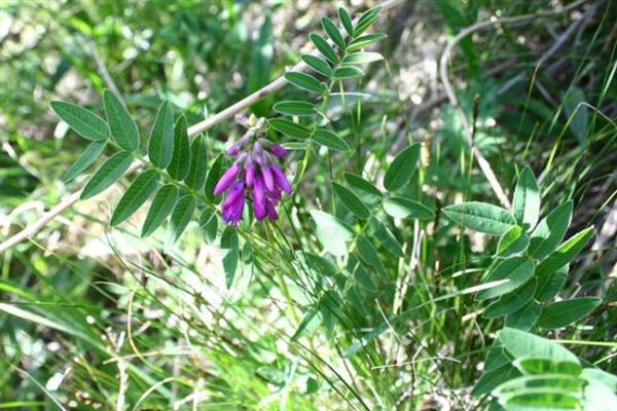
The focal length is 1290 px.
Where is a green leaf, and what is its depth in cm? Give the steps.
Position in the image: (533, 346)
Edges: (497, 336), (578, 360)
Size in the image = sqrt((578 - 497)**2 + (360 - 336)**2) = 84 px
Physical size ~ 2.7 cm
Depth = focal length * physical size / size in the image = 1290 * 2.7 / 84 = 41.5 cm
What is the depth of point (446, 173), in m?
0.667
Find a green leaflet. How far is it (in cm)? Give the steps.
Position in the image: (481, 217)
Edges: (442, 209), (515, 224)
Size in the image = sqrt((515 - 442)**2 + (224 - 209)**2) = 75 px
Physical size ~ 2.9 cm
Depth = focal length * physical size / size in the image = 1290 * 2.9 / 75 = 49.9 cm
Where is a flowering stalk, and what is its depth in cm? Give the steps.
Position in the image: (253, 179)
Edges: (237, 224), (263, 139)
Size in the image = sqrt((263 - 237)**2 + (224 - 139)**2) = 89 px
Physical size ~ 3.6 cm
Depth = focal length * physical size / size in the image = 1290 * 3.6 / 89 = 52.2 cm
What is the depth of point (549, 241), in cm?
49.0
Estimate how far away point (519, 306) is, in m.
0.494
